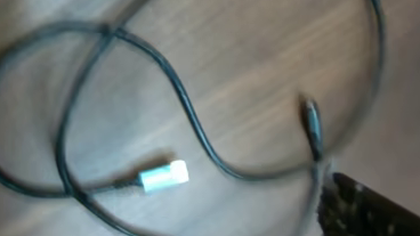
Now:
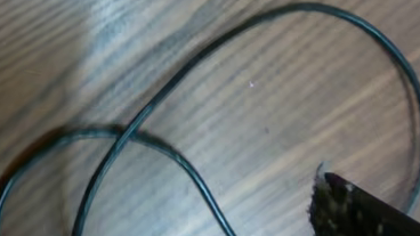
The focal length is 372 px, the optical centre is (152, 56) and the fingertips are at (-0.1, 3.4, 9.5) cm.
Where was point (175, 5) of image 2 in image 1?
out of view
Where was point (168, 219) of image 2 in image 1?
[145, 119]
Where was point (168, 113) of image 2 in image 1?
[153, 15]
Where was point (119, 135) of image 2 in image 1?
[105, 34]
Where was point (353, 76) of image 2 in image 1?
out of view
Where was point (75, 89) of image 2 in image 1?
out of view
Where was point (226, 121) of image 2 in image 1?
[206, 28]
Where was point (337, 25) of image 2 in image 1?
out of view
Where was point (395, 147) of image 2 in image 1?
[351, 67]
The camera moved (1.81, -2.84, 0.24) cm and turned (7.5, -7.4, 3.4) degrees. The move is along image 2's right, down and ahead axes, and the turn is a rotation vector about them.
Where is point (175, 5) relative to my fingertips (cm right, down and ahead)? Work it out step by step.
In image 1: out of view, so can't triangulate
Depth by eye ~ 20.2 cm
Right of the camera = (x - centre x) * depth / focal length = (175 - 152) * 20.2 / 372 = 1.2 cm
Down from the camera = (y - centre y) * depth / focal length = (5 - 56) * 20.2 / 372 = -2.8 cm
Offset = (right, down, depth) - fingertips = (1.2, -2.8, 20.2) - (-0.1, 3.4, 9.5) = (1.3, -6.2, 10.7) cm
If I closed now, would that point be between the fingertips? no
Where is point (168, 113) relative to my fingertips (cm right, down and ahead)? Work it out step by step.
In image 1: (153, 15)
Lens distortion: small
Without the rotation = (153, 15) rotated by (-7.5, 7.4, -3.4) degrees = (200, 62)
Disparity in y = 62 - 113 = -51 px
Pixels from centre = 62 - 56 = 6 px
Depth = (focal length * move down - pixels from centre * move ahead) / disparity = (372 * (-2.84) - 6 * 0.24) / (-51) = (-1056.48 - 1.44) / (-51) = -1057.92 / (-51) = 20.7 cm
Right of the camera = (x - centre x) * depth / focal length = (168 - 152) * 20.7 / 372 = 0.9 cm
Down from the camera = (y - centre y) * depth / focal length = (113 - 56) * 20.7 / 372 = 3.2 cm
Offset = (right, down, depth) - fingertips = (0.9, 3.2, 20.7) - (-0.1, 3.4, 9.5) = (1.0, -0.2, 11.2) cm
If I closed now, would that point be between the fingertips? no
